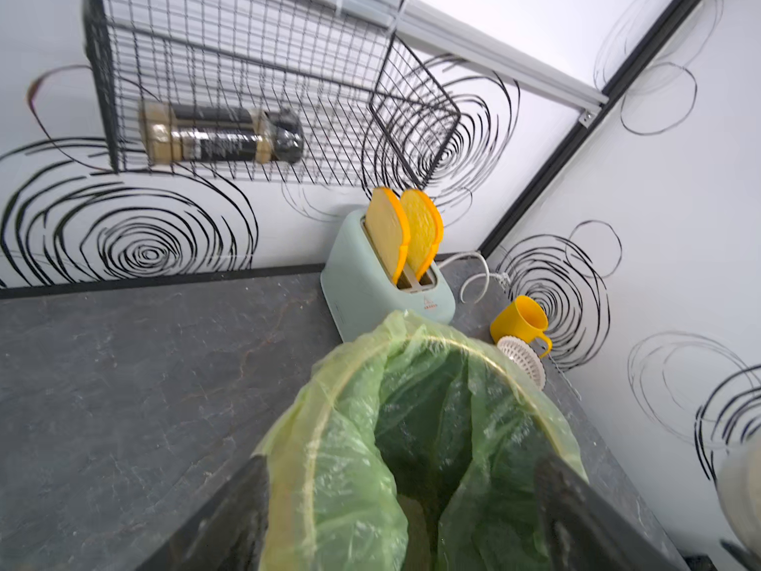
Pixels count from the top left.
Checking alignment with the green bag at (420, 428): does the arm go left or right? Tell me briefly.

The green bag at (420, 428) lies to the gripper's right.

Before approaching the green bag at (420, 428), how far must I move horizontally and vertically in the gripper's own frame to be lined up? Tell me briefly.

Move the gripper 2.1 cm right and 22.7 cm down.

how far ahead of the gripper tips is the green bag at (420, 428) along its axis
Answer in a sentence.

The gripper's remaining advance to be level with the green bag at (420, 428) is 20.2 cm.

